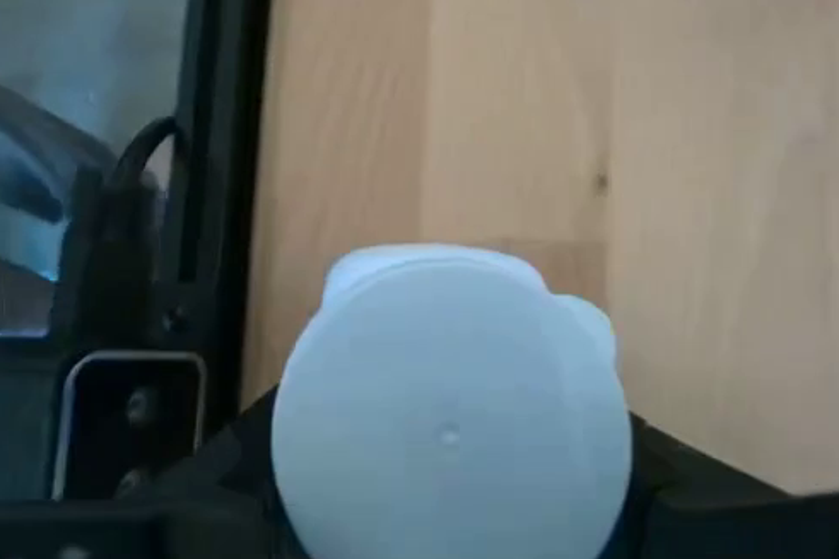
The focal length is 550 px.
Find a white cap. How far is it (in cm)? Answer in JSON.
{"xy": [451, 435], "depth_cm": 6.5}
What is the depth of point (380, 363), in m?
0.066
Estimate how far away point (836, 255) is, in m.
0.120
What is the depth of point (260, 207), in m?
0.160
